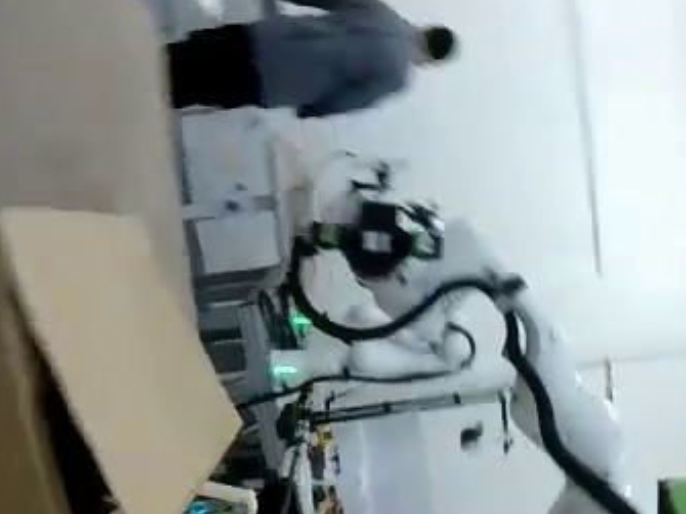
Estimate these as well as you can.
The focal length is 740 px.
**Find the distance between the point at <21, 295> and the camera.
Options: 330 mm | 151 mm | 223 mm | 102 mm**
330 mm

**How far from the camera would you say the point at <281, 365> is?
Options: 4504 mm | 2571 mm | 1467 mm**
2571 mm

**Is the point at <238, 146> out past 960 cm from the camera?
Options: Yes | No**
No

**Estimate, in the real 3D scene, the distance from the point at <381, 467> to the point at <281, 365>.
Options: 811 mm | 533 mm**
533 mm

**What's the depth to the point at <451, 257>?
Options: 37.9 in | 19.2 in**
37.9 in

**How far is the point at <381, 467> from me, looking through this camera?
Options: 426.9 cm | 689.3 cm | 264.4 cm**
264.4 cm

